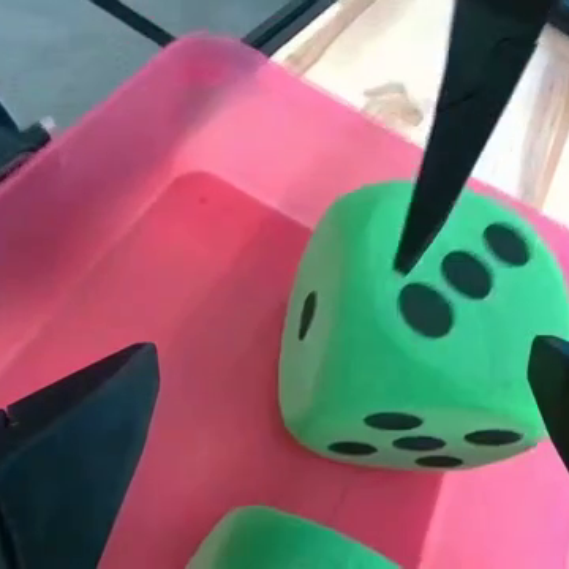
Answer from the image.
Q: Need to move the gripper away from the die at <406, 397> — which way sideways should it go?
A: Left.
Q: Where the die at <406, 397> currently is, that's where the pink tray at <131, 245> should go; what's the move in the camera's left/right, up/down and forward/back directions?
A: 10.0 cm right, 4.6 cm down, 8.2 cm back.
